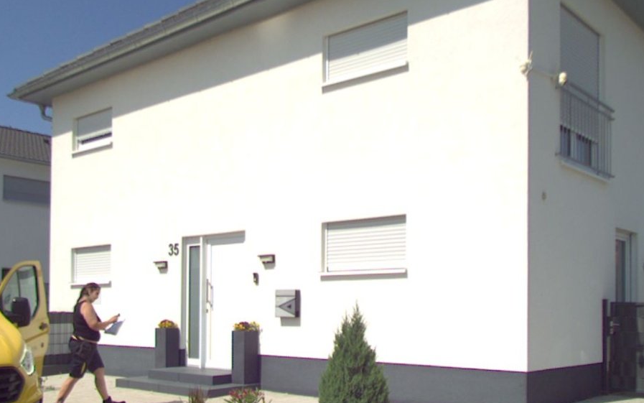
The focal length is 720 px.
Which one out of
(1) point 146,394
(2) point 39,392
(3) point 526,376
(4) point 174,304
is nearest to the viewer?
(2) point 39,392

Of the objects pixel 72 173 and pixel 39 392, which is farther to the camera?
pixel 72 173

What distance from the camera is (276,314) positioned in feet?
35.0

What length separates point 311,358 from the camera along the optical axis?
10.2m

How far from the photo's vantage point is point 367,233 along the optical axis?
9.90 meters

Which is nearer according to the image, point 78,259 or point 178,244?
point 178,244

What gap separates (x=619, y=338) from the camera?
9997mm

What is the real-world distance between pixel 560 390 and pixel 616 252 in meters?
2.69

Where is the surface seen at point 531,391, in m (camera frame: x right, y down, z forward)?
(2.40, 2.12, 8.18)

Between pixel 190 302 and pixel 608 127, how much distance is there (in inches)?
277

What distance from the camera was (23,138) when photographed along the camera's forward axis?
81.8 ft

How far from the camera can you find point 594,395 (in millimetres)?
9584

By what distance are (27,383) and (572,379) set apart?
256 inches

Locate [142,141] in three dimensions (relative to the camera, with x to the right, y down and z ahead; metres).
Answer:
(-3.33, -1.06, 13.27)

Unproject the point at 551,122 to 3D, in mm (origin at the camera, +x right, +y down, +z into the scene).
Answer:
(2735, -896, 8977)

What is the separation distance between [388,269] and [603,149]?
358cm

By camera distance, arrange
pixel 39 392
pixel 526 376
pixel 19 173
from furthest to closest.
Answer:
pixel 19 173 > pixel 526 376 > pixel 39 392

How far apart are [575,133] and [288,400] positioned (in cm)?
519

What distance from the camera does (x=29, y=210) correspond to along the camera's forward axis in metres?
20.6

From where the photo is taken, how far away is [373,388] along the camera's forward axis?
21.7 feet

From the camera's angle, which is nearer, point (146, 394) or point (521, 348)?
point (521, 348)

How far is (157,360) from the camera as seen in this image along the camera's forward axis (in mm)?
11855

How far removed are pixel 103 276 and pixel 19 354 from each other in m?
8.14
